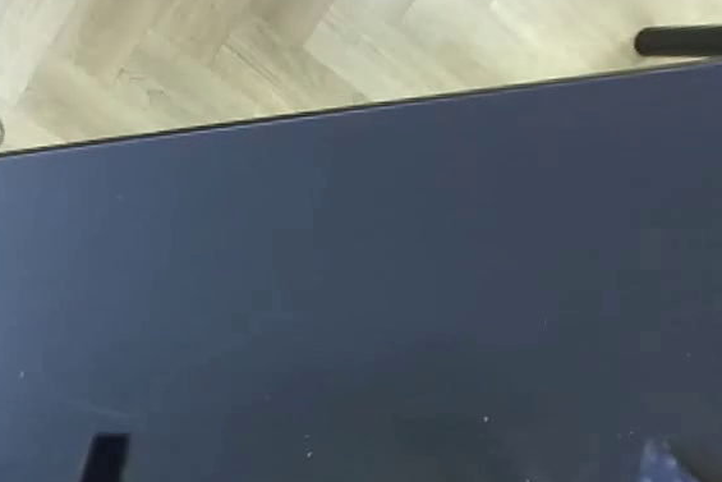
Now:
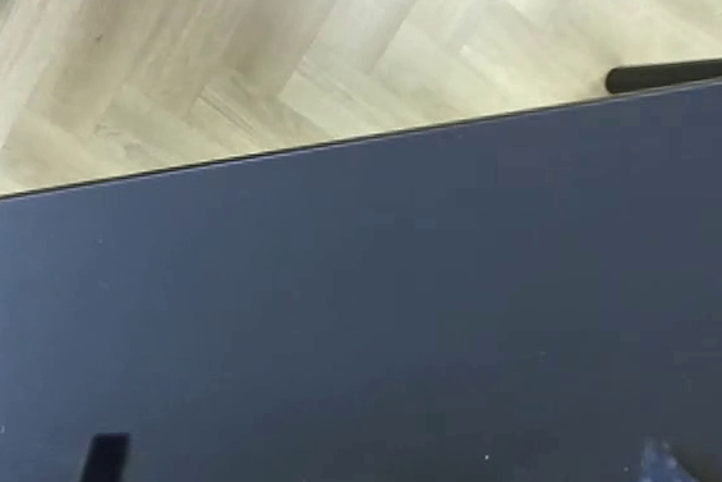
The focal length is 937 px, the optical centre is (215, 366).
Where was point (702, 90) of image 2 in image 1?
[718, 67]
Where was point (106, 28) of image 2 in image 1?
out of view
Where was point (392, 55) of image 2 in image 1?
[420, 8]
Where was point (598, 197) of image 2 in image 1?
[608, 170]
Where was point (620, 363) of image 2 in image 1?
[620, 334]
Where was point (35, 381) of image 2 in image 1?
[52, 330]
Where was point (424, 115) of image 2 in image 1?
[449, 71]
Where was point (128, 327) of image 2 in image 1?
[143, 282]
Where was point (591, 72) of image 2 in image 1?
[620, 32]
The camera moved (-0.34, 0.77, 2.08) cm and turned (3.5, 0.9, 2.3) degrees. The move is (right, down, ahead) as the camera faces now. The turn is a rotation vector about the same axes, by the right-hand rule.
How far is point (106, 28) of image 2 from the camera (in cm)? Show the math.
In image 1: out of view, so can't triangulate
Depth ~ 123.1 cm
